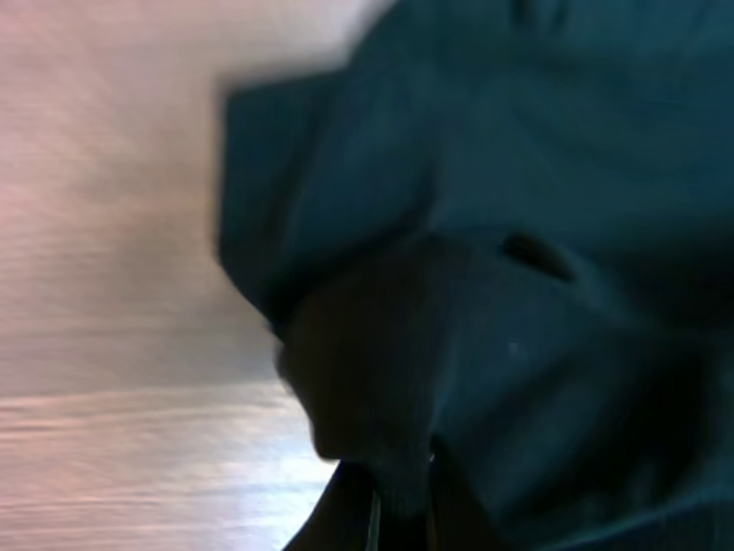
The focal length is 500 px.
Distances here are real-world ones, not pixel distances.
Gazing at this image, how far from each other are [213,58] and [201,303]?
13.8cm

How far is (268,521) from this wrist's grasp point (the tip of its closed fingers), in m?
0.281

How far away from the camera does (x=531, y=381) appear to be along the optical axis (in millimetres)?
317

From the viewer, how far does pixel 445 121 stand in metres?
0.288

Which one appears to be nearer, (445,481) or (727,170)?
(445,481)

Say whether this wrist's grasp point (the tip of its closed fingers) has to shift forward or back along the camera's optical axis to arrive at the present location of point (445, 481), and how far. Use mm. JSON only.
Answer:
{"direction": "back", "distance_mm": 25}

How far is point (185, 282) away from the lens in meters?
0.300

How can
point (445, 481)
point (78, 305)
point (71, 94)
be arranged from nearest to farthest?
point (445, 481)
point (71, 94)
point (78, 305)

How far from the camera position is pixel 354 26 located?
278 mm

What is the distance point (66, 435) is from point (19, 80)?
0.203 metres

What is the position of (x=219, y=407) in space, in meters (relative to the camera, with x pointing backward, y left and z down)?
(-0.317, 0.091, 0.082)

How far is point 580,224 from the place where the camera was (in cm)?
30.4

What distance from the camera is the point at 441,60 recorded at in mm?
280

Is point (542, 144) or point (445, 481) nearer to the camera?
point (445, 481)

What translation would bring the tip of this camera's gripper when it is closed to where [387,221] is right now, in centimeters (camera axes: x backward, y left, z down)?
(-20.4, -0.6, -6.7)

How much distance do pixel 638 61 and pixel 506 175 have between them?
9.9 centimetres

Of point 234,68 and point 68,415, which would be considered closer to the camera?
point 234,68

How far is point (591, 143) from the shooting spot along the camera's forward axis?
0.289 meters

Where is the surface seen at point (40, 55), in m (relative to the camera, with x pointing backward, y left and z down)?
(-0.272, 0.170, -0.115)

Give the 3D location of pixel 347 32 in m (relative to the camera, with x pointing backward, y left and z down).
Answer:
(-0.279, 0.010, -0.135)

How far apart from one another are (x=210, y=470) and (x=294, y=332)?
4.26 inches

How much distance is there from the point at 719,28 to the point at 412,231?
0.703 feet

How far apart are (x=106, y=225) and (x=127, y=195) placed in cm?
2.1

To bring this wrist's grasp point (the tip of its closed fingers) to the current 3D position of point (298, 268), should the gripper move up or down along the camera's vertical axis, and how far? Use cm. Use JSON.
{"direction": "up", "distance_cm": 3.8}

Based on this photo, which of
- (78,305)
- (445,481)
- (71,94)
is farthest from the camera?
(78,305)

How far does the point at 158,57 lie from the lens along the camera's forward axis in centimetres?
27.6

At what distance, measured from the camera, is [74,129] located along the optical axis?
11.03 inches
